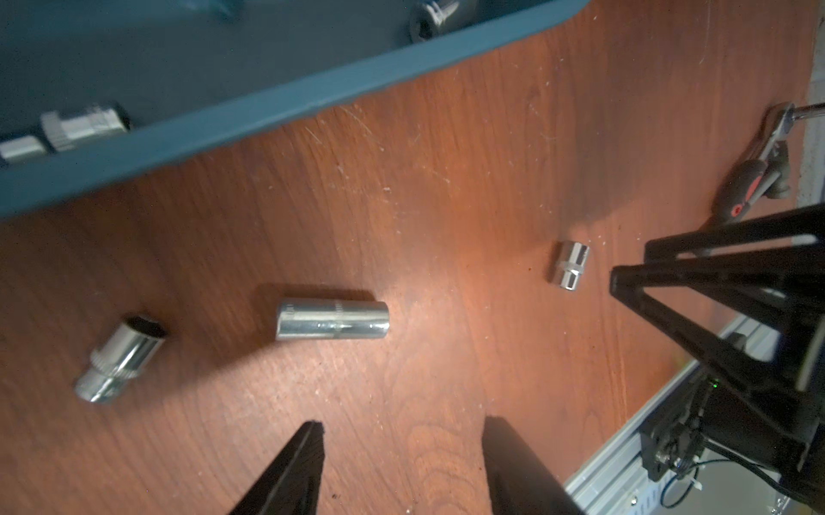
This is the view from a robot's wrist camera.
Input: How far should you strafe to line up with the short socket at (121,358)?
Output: 94 mm left
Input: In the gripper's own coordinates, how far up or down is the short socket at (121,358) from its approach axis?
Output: 19 mm up
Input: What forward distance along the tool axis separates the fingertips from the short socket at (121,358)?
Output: 9 mm
